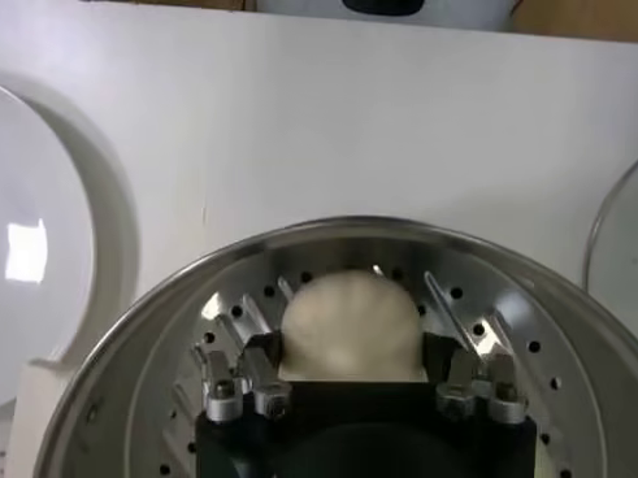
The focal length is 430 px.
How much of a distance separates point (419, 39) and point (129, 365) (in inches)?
13.74

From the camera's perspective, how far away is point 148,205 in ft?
1.33

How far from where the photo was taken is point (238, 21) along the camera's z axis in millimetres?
392

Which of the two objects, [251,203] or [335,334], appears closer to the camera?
[335,334]

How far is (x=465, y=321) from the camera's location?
0.789 ft

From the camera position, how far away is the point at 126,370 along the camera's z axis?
0.22 meters

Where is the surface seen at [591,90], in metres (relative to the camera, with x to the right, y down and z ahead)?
(0.245, -0.133, 0.378)

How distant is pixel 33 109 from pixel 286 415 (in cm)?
37.7

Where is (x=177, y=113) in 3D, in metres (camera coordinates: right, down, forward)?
(-0.130, -0.115, 0.399)

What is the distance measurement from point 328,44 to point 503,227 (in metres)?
0.23

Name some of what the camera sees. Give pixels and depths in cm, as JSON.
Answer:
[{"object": "cream baozi", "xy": [347, 322], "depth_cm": 23.2}]

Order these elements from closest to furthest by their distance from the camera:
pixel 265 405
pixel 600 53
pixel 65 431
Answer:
pixel 265 405
pixel 65 431
pixel 600 53

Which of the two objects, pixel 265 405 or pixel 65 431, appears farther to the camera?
pixel 65 431

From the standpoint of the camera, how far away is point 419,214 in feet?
1.28

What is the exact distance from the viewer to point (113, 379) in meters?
0.21

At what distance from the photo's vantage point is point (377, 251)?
0.24 meters

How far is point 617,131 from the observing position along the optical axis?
377 millimetres

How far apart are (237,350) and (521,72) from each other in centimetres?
34.0
